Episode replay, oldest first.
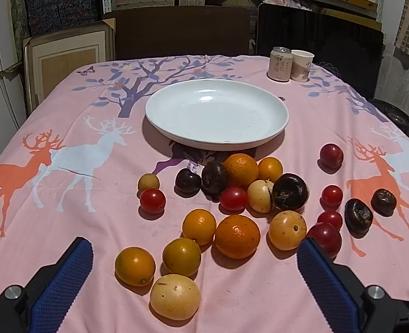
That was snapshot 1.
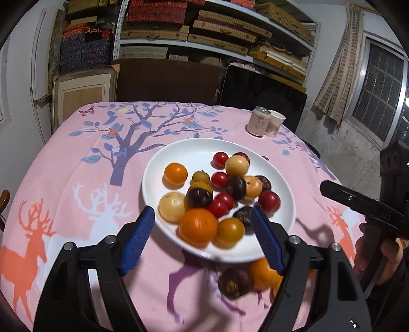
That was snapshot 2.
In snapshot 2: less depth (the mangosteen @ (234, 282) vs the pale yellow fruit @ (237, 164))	The mangosteen.
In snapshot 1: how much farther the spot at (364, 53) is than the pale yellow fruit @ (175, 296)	1.209m.
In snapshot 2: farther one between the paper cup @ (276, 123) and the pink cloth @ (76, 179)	The paper cup.
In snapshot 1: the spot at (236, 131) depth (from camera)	0.425m.
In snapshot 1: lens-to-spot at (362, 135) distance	0.452m.
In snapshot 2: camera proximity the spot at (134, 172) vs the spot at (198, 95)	The spot at (134, 172).
